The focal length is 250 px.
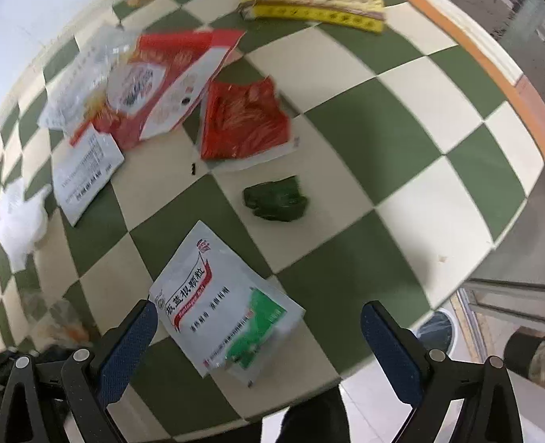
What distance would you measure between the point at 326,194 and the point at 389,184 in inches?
1.72

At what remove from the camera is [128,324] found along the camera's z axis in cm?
7.7

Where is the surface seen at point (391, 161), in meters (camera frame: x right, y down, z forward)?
(0.080, -0.040, 0.147)

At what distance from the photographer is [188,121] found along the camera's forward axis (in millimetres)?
168

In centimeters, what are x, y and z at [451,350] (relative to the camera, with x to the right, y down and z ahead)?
(60.6, 41.3, 56.7)

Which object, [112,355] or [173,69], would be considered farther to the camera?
[173,69]

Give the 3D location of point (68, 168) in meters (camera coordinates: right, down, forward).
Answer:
(-0.191, -0.053, 0.168)

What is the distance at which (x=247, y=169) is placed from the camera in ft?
0.515

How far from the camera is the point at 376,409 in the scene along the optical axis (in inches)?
31.06

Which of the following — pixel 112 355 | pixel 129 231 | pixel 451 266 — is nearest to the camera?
pixel 112 355

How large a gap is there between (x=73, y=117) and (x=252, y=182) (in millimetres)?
209

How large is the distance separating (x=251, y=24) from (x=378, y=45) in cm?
11.7

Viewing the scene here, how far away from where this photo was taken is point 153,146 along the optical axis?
0.168 m

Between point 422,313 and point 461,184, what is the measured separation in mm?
95

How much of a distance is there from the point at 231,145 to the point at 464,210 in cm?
17.1

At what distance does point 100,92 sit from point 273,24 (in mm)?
179

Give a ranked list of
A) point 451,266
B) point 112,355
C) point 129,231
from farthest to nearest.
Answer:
1. point 129,231
2. point 451,266
3. point 112,355

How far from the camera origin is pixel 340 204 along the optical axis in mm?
147

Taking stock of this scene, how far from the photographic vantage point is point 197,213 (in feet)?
0.514

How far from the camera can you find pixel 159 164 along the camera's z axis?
165 mm

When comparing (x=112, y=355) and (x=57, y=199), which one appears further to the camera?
(x=57, y=199)

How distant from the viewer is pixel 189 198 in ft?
0.521

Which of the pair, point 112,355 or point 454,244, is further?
point 454,244
